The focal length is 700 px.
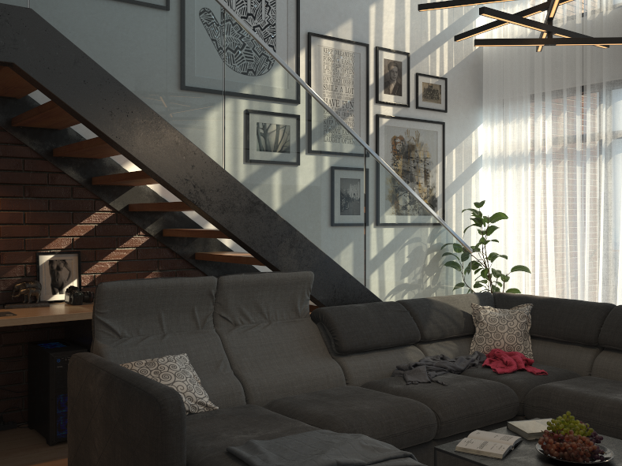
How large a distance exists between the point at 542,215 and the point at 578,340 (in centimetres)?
237

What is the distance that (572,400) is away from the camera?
350cm

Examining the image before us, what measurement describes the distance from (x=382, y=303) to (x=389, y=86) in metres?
2.57

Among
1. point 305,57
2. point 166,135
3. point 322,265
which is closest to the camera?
point 166,135

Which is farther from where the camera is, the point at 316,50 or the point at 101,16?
the point at 316,50

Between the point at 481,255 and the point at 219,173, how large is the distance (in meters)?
3.90

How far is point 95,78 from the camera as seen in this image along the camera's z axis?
3.46m

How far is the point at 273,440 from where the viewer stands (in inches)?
108

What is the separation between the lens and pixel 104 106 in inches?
137

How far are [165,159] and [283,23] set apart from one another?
232cm

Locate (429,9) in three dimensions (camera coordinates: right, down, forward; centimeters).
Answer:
(51, -96, 298)

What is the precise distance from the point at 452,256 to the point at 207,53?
2.33 meters

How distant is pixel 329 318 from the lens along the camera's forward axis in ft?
13.2

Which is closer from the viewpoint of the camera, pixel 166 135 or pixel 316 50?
pixel 166 135

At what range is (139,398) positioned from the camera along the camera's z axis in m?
2.66

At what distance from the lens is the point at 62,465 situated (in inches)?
145

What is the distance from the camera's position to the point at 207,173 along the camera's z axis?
384 cm

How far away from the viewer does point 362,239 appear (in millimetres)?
4565

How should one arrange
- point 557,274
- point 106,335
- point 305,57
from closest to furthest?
1. point 106,335
2. point 305,57
3. point 557,274

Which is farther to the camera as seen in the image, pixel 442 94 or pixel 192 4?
pixel 442 94

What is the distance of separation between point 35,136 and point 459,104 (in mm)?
4030

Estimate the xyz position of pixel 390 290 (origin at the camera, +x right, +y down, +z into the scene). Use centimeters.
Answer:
(54, 39, 472)

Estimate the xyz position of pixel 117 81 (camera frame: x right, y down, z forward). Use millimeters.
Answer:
(-975, -763, 3525)
